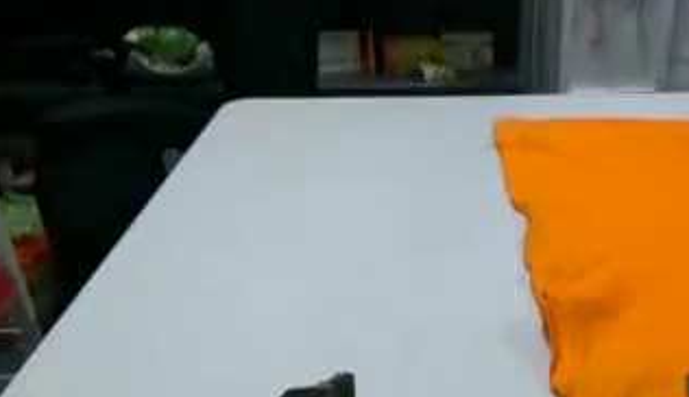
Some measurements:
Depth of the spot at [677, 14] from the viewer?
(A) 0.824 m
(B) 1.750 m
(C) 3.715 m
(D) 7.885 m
B
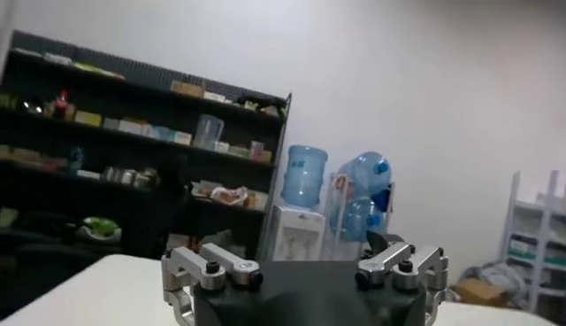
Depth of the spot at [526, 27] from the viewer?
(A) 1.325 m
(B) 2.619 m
B
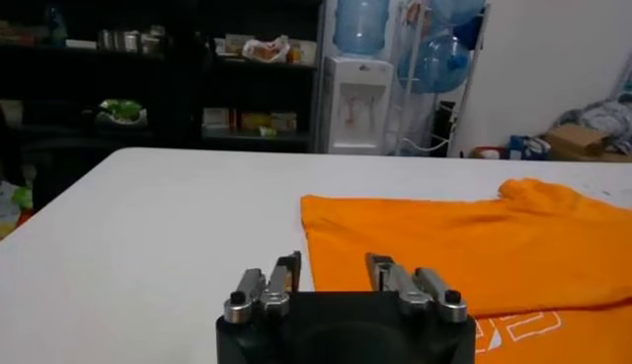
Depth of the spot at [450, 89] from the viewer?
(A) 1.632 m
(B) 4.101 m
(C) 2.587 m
A
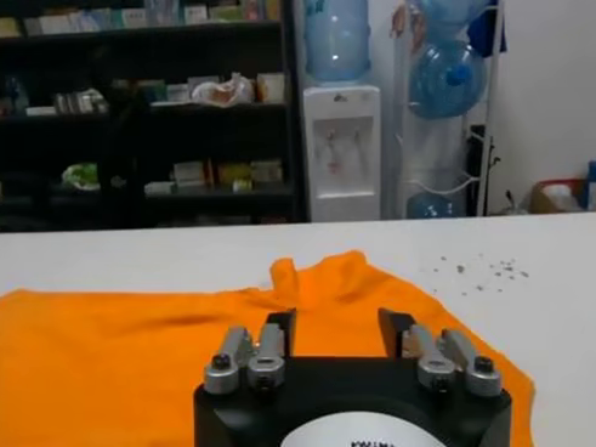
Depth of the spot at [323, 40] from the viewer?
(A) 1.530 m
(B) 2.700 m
A
